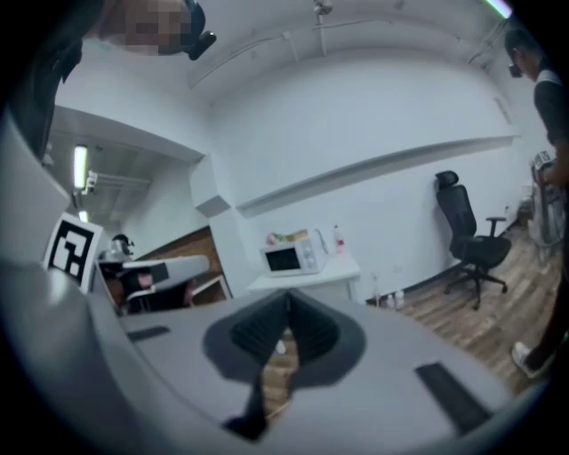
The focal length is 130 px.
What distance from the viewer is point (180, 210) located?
1745mm

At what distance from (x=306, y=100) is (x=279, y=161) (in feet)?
2.495

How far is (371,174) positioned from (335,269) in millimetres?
996

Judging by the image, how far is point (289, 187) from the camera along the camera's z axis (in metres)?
1.286

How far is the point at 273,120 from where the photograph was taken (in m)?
1.234

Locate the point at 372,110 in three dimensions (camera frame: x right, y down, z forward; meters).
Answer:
(0.845, -1.126, 0.952)

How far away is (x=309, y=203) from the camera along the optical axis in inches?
52.83

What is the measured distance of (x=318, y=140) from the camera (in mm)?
1133

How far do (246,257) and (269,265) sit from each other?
482 millimetres

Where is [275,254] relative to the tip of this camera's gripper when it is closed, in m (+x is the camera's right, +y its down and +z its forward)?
(-0.090, 0.180, 0.862)

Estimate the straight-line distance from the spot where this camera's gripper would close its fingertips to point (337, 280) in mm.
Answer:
762

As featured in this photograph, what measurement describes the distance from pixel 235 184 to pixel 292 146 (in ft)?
2.429

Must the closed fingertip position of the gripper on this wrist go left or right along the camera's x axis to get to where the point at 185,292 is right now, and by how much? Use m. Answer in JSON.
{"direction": "left", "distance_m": 0.136}

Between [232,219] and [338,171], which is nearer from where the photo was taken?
[338,171]

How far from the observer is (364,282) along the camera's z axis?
4.058 ft

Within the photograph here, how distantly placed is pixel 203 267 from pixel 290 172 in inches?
48.12

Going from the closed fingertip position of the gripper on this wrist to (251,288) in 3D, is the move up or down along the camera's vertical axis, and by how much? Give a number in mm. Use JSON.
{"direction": "down", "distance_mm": 432}

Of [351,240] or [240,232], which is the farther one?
[240,232]

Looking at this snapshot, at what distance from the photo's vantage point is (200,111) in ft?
4.124

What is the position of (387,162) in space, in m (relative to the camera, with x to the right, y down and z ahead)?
(1.003, -0.620, 1.098)

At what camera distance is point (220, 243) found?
146.5 cm

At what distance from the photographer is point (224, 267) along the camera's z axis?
1.480 m

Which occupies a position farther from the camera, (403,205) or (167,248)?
(167,248)

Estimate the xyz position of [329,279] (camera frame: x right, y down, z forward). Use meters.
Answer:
(0.249, 0.342, 0.752)

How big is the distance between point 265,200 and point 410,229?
1.588m
